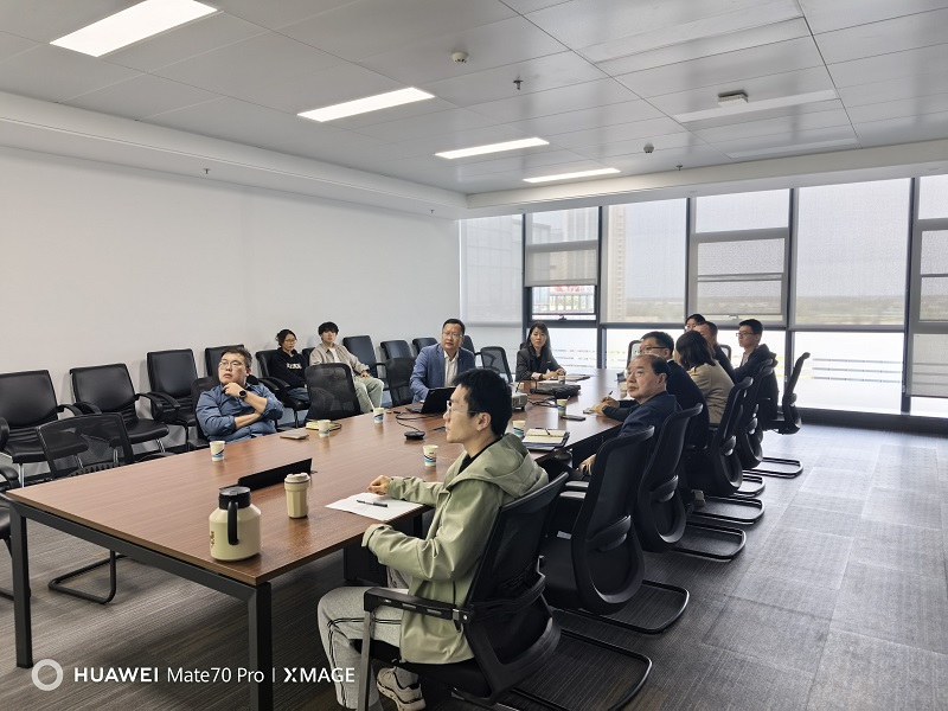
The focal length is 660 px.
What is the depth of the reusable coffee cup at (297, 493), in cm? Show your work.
Edge pixels: (297, 473), (297, 519)
Real size ≈ 16.5 cm
Apparent size = 519 − 473 = 46 px
Distance from the camera = focal length × real size / apparent size = 660 × 16.5 / 46 = 236.7 cm
